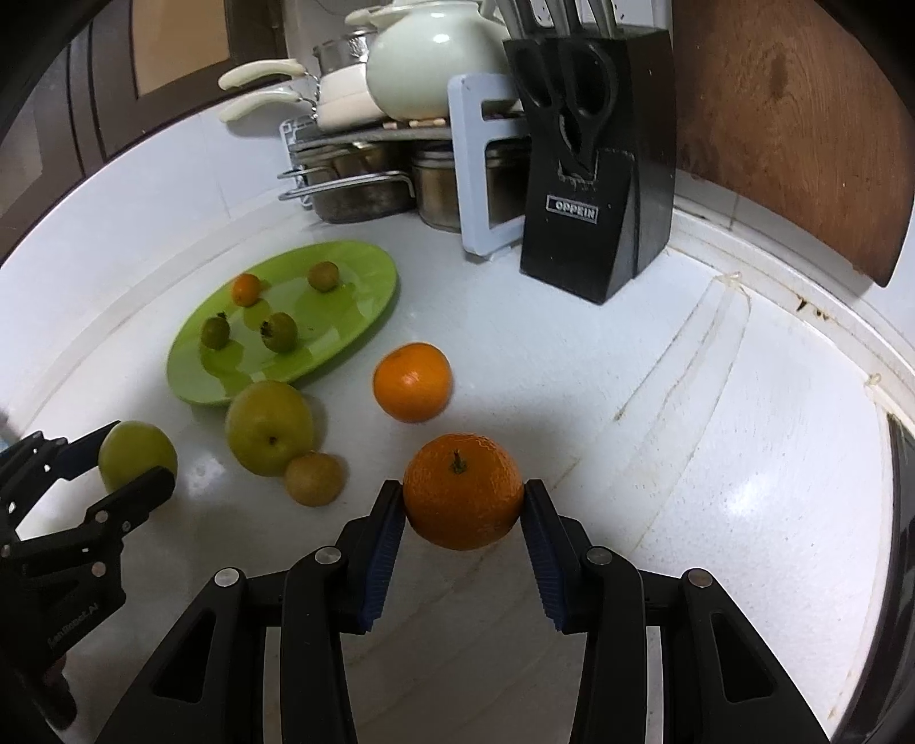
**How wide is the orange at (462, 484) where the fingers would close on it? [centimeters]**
approximately 3.8 cm

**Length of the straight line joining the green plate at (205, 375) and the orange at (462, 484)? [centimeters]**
approximately 23.4 cm

